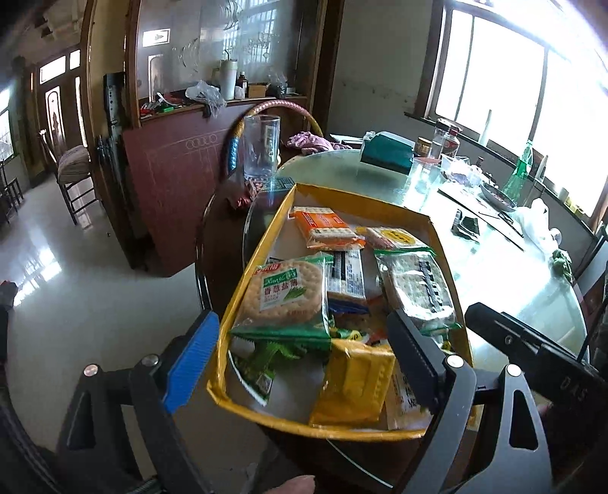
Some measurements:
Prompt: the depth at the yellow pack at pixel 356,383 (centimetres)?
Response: About 14.2 cm.

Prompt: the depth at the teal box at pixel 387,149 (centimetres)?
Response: About 54.4 cm.

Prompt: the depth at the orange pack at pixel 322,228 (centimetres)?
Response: About 27.1 cm.

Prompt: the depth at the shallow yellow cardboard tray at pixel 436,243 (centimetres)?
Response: About 29.9 cm.

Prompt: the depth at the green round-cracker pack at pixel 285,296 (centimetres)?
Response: About 18.8 cm.

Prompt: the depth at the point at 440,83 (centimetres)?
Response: About 118.2 cm.

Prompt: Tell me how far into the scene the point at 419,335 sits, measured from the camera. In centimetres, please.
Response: About 8.4 cm.

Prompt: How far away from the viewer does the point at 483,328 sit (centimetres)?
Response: About 10.2 cm.

